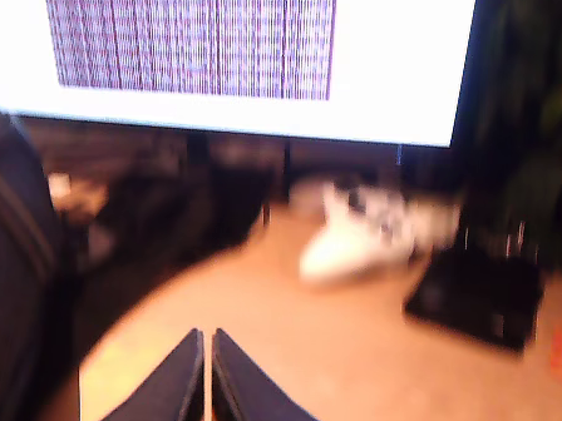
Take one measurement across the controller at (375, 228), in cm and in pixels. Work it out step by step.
Physical size ≈ 13.3 cm
Edges: (318, 232), (458, 224)
Size in the image = sqrt((458 - 318)^2 + (232 - 224)^2) = 140 px
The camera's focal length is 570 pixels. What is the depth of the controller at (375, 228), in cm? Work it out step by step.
Distance = focal length * physical size / size in the image = 570 * 13.3 / 140 = 54.1 cm
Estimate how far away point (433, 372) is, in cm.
42.6
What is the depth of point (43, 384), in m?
0.438
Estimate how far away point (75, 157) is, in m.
0.741
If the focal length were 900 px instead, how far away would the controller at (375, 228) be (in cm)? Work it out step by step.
Distance = focal length * physical size / size in the image = 900 * 13.3 / 140 = 85.5 cm
